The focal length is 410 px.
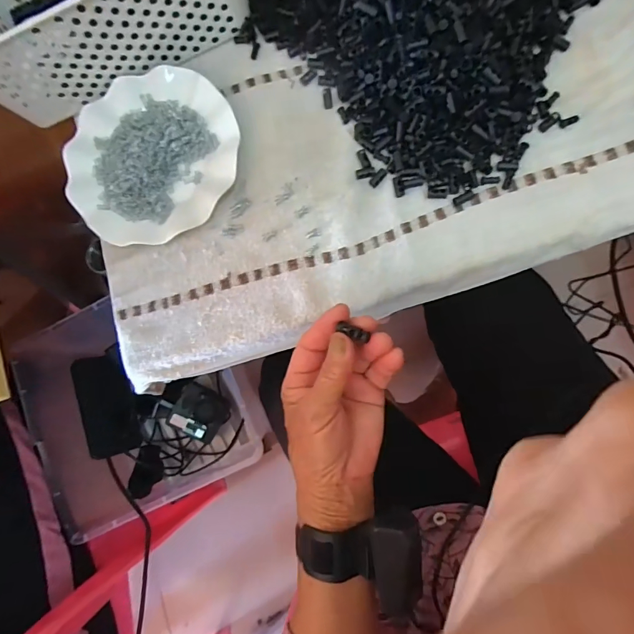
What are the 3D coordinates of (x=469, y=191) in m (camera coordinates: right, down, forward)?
(0.140, -0.115, 0.374)

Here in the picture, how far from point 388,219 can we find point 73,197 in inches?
12.54

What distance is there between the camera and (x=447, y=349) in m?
0.49

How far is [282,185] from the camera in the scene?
408 millimetres

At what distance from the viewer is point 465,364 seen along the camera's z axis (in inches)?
18.67

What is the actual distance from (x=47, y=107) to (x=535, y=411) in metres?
0.62

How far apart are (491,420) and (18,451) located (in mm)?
620

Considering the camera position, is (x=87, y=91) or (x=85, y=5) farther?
(x=87, y=91)

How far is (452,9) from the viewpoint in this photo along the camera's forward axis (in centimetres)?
35.8

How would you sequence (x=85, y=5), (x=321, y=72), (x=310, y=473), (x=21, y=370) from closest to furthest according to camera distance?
(x=310, y=473) → (x=85, y=5) → (x=321, y=72) → (x=21, y=370)

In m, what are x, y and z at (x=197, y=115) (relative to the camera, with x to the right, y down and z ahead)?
(-0.123, -0.207, 0.419)

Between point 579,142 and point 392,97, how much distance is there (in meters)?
0.17

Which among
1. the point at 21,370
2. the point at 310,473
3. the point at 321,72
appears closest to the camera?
the point at 310,473

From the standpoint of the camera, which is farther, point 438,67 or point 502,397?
point 502,397

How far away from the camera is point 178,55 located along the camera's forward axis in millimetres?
433

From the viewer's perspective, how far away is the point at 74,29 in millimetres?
366

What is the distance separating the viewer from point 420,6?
36.3 cm

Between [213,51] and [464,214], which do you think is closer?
[464,214]

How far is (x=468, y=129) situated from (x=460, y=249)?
111 mm

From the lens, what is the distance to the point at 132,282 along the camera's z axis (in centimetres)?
41.9

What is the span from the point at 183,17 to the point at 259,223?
0.21 m

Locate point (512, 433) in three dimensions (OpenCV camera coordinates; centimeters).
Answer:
(21.0, 12.6, 43.9)

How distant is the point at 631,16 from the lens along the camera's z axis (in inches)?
14.60
